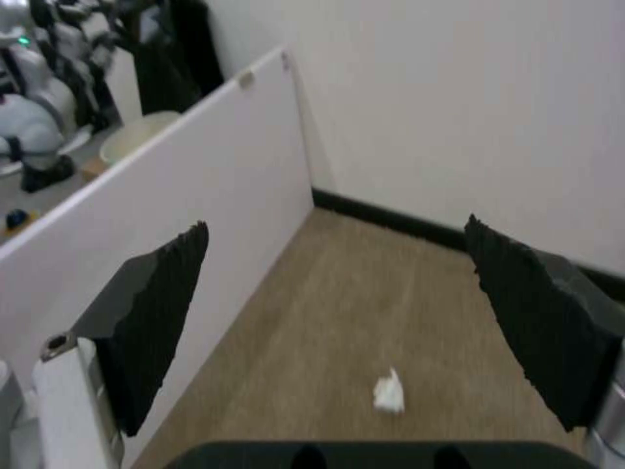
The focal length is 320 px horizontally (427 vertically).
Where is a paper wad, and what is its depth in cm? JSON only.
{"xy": [389, 394], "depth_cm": 61.5}
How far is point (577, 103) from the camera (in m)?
0.554
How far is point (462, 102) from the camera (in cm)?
65.6
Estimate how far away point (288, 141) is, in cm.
87.5
